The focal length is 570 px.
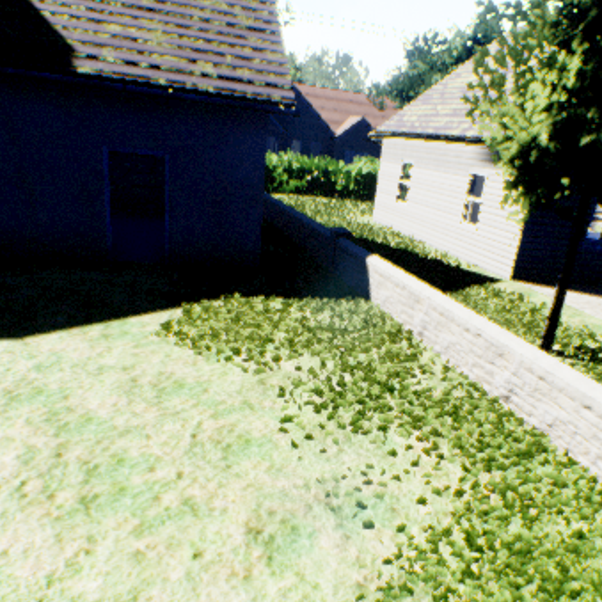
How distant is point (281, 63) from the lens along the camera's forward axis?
13.1 metres

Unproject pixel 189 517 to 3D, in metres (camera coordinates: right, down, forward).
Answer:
(-0.88, 1.74, 4.38)

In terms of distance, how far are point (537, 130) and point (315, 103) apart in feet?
184

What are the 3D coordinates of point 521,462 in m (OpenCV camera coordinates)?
(2.31, 1.70, 5.58)

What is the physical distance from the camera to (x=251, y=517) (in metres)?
4.43

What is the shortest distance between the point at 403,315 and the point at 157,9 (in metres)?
8.32

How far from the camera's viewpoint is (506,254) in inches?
607

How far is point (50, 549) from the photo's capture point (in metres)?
3.92

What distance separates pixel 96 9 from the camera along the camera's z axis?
12.5 metres

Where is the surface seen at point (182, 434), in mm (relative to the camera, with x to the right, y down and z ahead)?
(-1182, 1375, 5677)

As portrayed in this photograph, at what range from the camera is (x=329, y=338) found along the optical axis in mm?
8892

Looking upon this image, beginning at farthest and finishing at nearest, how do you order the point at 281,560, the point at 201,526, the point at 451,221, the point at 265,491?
1. the point at 451,221
2. the point at 265,491
3. the point at 201,526
4. the point at 281,560

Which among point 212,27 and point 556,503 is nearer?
point 556,503

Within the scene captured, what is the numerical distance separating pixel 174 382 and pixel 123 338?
1690mm

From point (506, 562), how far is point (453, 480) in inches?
47.5

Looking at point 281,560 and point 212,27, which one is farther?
point 212,27

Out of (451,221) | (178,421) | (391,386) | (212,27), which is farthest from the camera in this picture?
(451,221)

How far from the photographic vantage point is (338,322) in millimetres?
9949

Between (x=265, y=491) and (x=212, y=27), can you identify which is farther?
(x=212, y=27)

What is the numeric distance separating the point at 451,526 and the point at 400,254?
43.6ft

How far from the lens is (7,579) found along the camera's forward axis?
3.62 meters

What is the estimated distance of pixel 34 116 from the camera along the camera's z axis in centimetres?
1162

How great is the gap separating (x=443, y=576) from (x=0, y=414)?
4.53 meters
